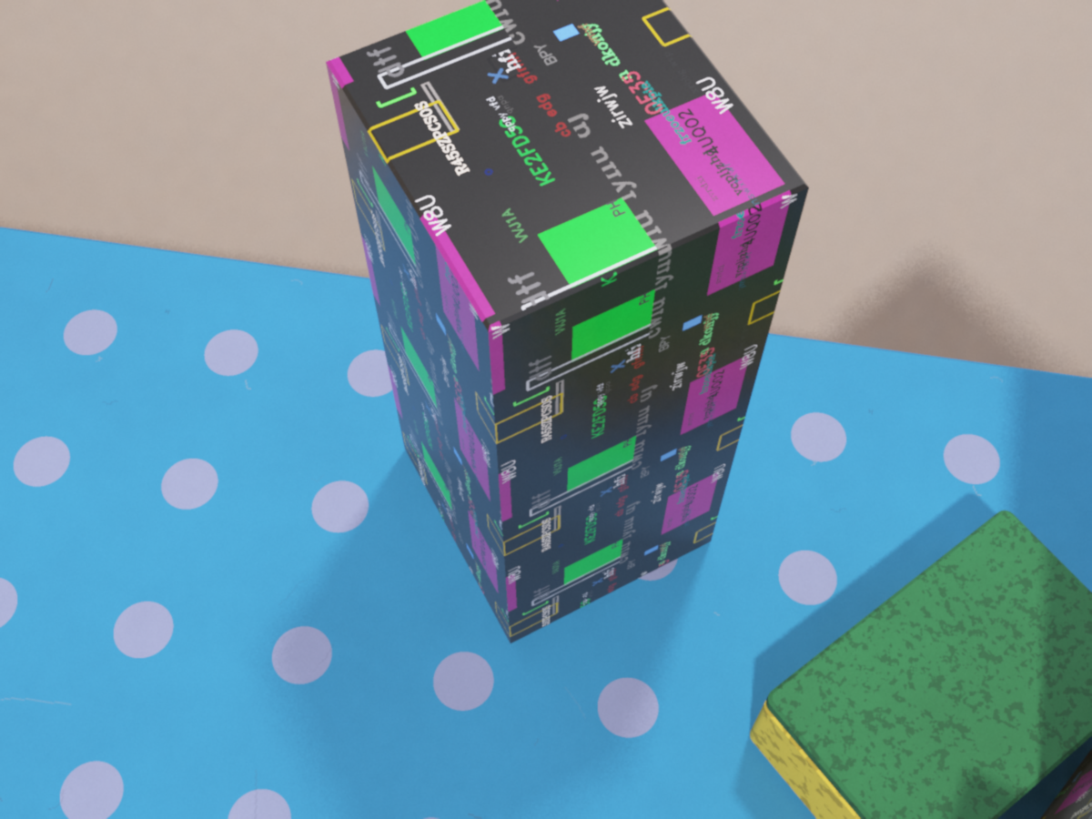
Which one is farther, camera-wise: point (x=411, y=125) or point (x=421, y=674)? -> Point (x=421, y=674).
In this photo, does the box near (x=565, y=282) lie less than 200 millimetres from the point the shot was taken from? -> No.
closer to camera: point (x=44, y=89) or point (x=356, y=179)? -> Point (x=356, y=179).
